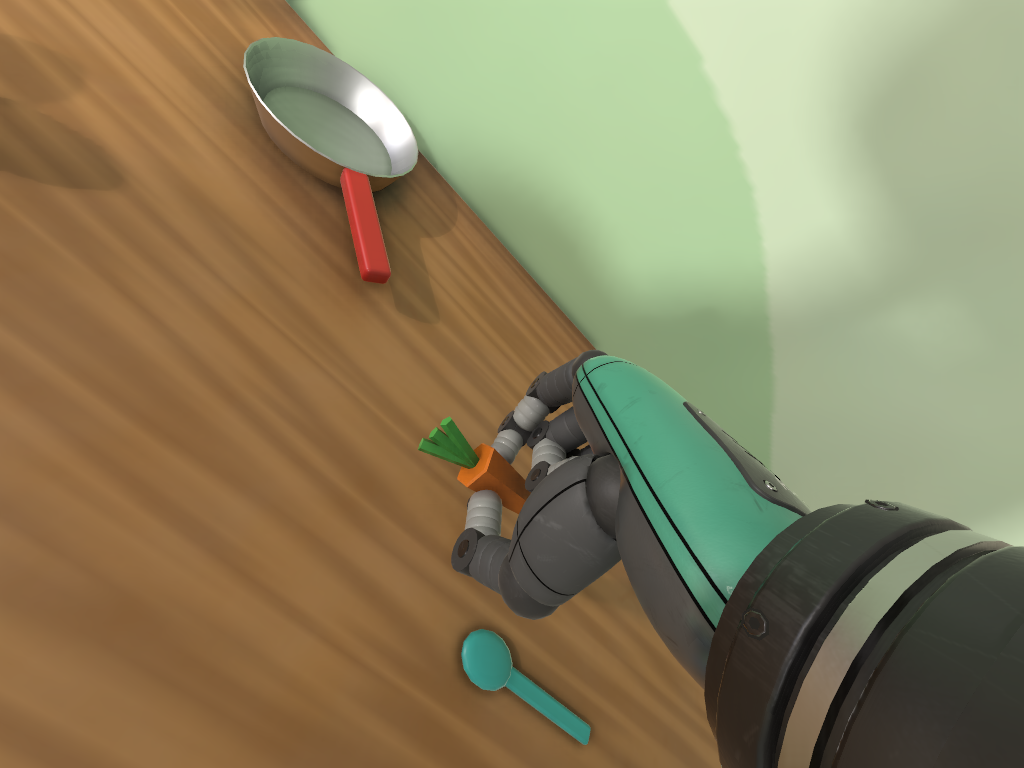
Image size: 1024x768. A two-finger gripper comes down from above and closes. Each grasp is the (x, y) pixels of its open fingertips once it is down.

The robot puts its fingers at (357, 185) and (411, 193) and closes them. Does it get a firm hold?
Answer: No

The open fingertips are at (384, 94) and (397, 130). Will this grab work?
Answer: No

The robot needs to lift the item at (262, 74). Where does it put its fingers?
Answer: [[249, 167], [301, 125]]

